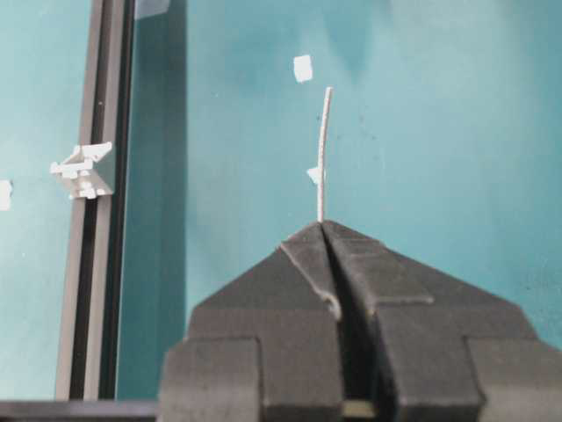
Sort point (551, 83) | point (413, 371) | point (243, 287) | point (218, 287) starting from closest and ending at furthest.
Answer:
point (413, 371) → point (243, 287) → point (218, 287) → point (551, 83)

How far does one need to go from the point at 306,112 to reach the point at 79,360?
180 mm

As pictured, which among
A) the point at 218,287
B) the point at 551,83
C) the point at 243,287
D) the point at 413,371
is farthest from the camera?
the point at 551,83

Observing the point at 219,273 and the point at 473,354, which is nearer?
the point at 473,354

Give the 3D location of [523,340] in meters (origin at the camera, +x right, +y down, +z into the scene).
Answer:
(0.034, 0.017, 0.079)

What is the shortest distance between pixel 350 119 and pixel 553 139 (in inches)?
4.33

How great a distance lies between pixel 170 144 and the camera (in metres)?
0.328

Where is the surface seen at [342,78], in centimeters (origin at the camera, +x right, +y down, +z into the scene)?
(3.8, -8.3, 33.6)

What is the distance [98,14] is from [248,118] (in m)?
0.103

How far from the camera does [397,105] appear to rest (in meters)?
0.326

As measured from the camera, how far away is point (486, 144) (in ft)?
1.019

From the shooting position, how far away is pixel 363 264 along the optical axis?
0.108 meters

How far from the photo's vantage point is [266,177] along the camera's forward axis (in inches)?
12.38

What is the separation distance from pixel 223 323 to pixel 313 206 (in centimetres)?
22.6

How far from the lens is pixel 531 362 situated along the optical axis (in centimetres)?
7.5

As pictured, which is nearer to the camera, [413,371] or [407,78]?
[413,371]

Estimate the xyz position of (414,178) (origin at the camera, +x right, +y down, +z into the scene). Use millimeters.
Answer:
(73, -22, 307)

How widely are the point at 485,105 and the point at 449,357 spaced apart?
274 millimetres

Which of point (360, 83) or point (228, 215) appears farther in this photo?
point (360, 83)

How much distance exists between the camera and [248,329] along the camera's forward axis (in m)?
0.081

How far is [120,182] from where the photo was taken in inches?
11.48

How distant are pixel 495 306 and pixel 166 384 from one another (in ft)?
0.165

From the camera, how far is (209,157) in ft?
1.058
